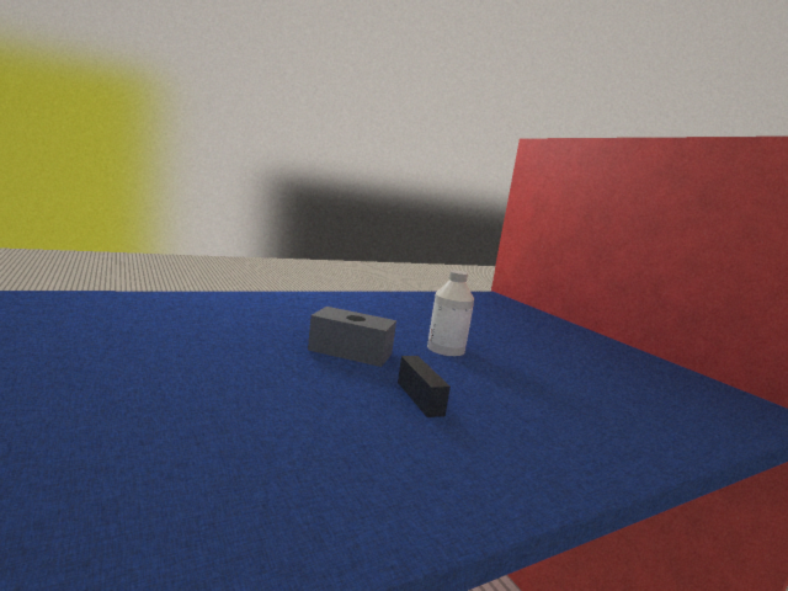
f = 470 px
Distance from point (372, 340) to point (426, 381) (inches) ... 6
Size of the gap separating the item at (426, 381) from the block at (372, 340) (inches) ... 2
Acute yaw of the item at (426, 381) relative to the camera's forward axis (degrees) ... 23
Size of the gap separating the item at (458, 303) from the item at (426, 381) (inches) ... 5
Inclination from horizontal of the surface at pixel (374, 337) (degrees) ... 90
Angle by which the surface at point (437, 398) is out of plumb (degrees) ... 0
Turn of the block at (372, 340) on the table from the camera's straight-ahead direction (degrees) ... 77
